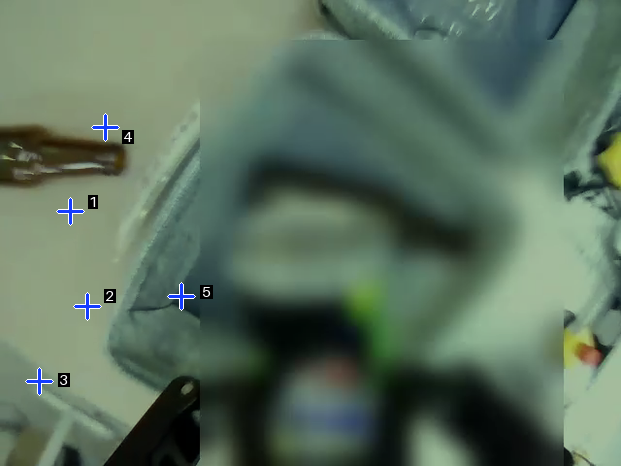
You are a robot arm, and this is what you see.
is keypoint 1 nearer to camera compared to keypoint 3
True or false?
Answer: true
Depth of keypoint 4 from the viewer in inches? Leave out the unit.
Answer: 9.9
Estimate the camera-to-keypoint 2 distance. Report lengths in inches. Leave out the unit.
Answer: 11.6
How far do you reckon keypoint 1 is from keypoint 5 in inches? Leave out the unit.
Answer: 5.2
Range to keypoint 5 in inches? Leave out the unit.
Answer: 11.8
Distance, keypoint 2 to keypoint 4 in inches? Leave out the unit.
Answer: 6.8
